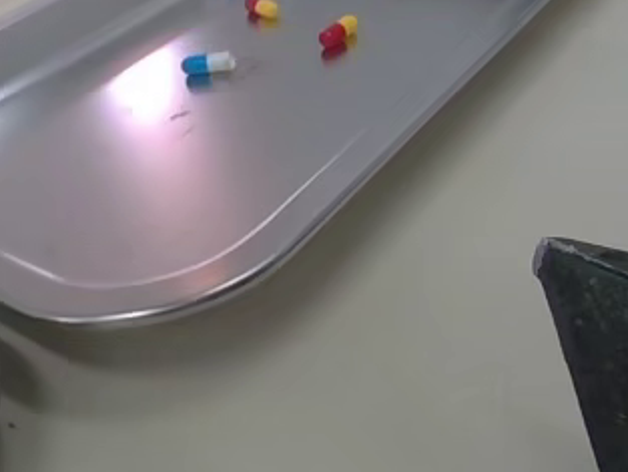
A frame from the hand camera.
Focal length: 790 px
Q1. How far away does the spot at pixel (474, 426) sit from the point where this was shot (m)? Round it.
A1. Approximately 0.16 meters.

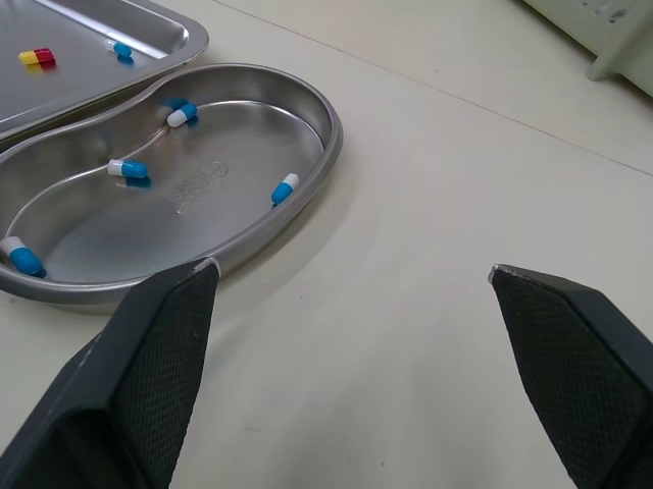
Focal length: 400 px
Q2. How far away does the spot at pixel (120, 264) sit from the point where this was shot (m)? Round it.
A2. Approximately 0.16 meters.

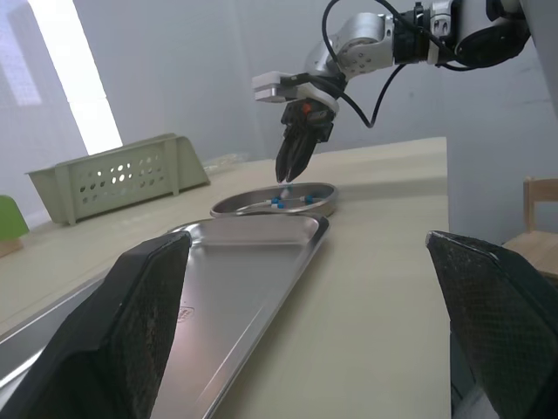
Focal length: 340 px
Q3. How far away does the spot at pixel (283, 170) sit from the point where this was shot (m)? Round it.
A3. Approximately 0.47 meters.

